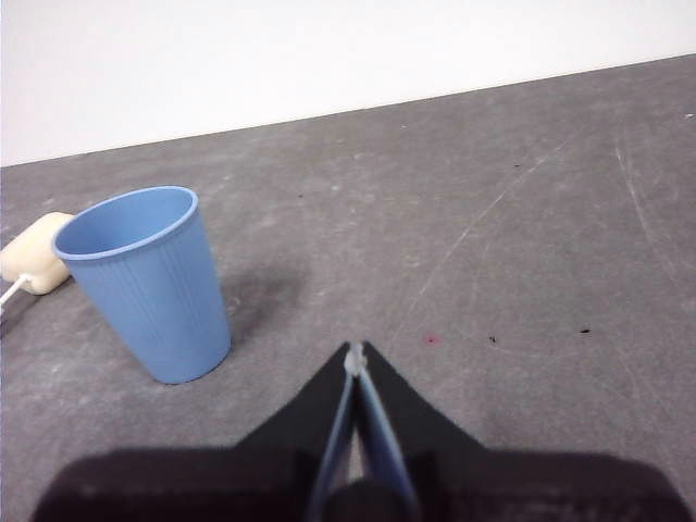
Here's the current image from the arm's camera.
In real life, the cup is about 120 millimetres long.
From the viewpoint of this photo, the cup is 253 millimetres away.
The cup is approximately 69 millimetres in width.
